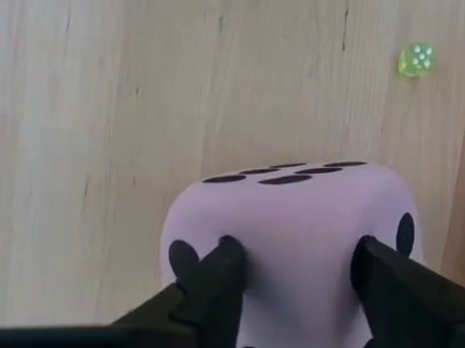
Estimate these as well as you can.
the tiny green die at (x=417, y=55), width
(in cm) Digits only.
1.8
